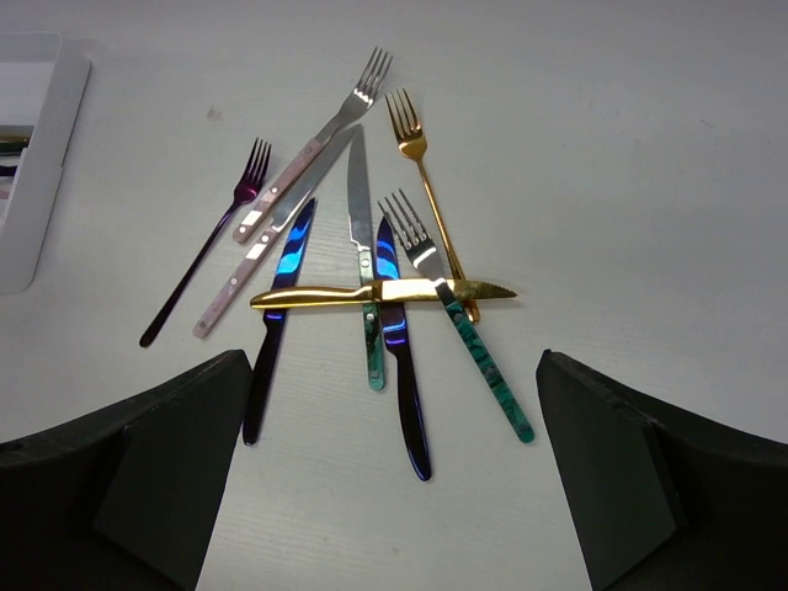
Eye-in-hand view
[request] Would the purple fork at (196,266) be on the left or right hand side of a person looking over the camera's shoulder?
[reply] left
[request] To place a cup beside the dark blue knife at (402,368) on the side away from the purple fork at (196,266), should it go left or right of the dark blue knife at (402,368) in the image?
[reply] right
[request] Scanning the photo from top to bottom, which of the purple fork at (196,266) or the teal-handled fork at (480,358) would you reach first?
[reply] the purple fork
